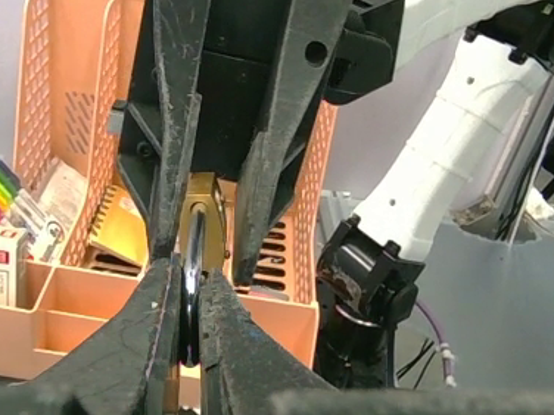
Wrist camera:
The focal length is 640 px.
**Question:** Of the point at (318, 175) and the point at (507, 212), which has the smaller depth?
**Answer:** point at (318, 175)

